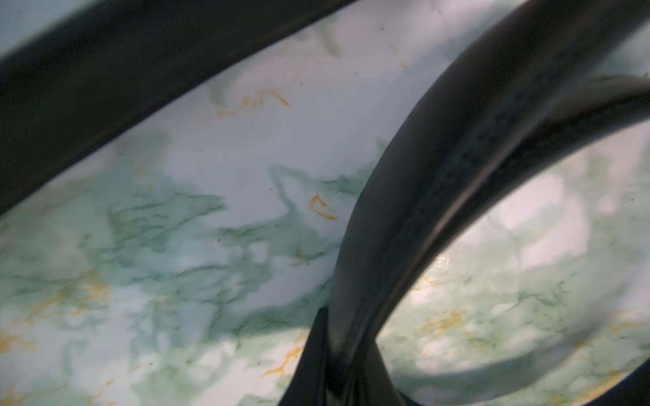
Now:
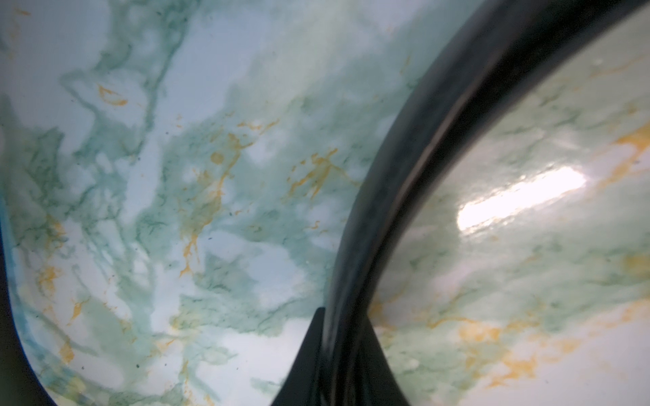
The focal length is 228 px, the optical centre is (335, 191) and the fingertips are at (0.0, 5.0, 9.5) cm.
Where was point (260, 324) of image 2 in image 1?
out of view
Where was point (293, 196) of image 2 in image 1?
[423, 331]
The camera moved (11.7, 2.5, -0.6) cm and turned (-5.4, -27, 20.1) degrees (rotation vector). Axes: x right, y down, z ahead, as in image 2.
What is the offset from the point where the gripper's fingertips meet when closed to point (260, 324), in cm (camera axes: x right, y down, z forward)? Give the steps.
Match in image 1: out of view, so can't triangulate
Depth by eye ≈ 10.9 cm
Right of the camera ≈ -3.6 cm
Down from the camera ≈ 6.0 cm
From the fingertips = (right, down, depth) - fingertips = (-3.6, 6.0, 10.9) - (0.0, 5.0, 9.5) = (-3.6, 1.0, 1.4) cm
Between the fingers? maybe
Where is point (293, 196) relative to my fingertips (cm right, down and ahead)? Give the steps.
Match in image 1: (423, 331)
Lens distortion: small
Corrected for the turn = (423, 331) rotated by (5.4, 27, -20.1) degrees = (643, 282)
Disparity in x = 643 - 293 = 350 px
Pixels from centre = 643 - 335 = 308 px
Depth = (focal length × move right - pixels from centre × move ahead) / disparity = (228 × 11.7 - 308 × (-0.6)) / 350 = (2667.6 - (-184.8)) / 350 = 2852.4 / 350 = 8.1 cm
Right of the camera = (x - centre x) × depth / focal length = (293 - 335) × 8.1 / 228 = -1.5 cm
Down from the camera = (y - centre y) × depth / focal length = (196 - 191) × 8.1 / 228 = 0.2 cm
From the fingertips = (right, down, depth) - fingertips = (-1.5, 0.2, 8.1) - (0.0, 5.0, 9.5) = (-1.5, -4.8, -1.4) cm
Between the fingers? no
